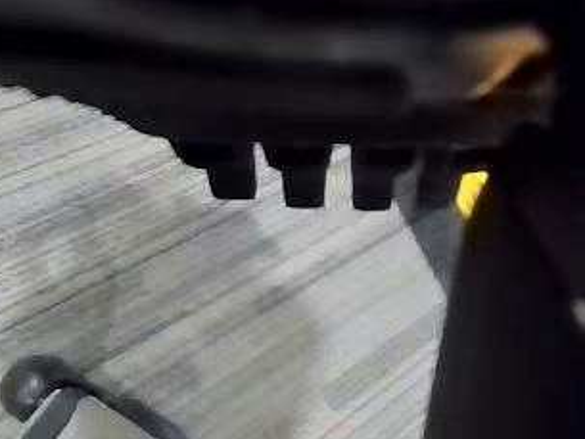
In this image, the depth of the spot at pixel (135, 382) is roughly fifty-nine centimetres.
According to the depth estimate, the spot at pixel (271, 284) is sixty-five centimetres from the camera.
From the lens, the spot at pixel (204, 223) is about sixty-four centimetres away.
